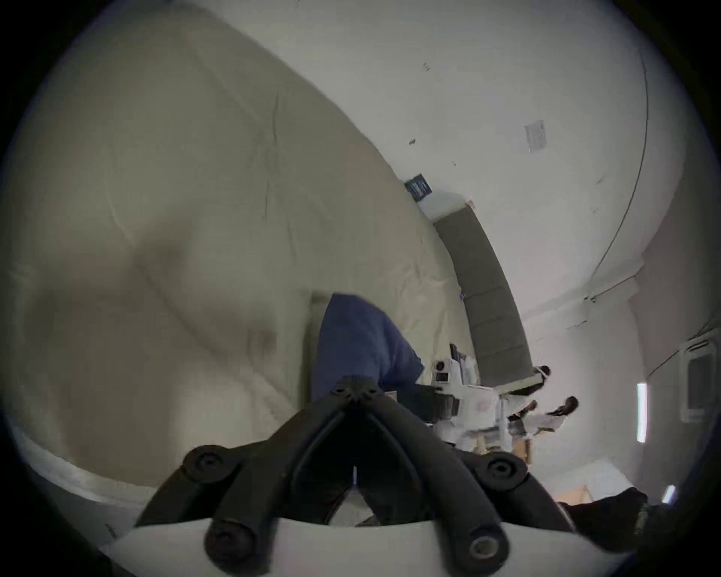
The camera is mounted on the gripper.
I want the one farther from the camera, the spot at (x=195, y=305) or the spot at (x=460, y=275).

the spot at (x=460, y=275)

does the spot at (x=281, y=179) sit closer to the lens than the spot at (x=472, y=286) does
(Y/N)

Y

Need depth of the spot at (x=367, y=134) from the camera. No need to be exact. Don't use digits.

ninety-one centimetres

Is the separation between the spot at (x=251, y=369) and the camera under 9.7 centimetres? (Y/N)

N

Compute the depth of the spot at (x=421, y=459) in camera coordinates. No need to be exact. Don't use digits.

five centimetres

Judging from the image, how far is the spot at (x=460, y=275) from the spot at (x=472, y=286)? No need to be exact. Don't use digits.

ten centimetres

